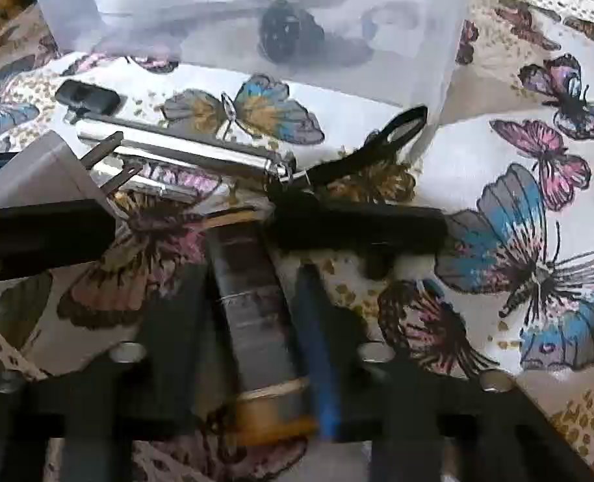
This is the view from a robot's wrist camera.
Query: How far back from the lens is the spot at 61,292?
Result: 12.8 centimetres
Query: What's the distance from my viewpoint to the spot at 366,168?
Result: 15.7 centimetres
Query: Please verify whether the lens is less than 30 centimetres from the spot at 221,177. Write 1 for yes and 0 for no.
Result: 1
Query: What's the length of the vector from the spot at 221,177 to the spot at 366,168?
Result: 5.8 centimetres
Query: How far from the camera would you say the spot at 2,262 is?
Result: 7.8 centimetres
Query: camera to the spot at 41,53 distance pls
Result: 22.1 centimetres
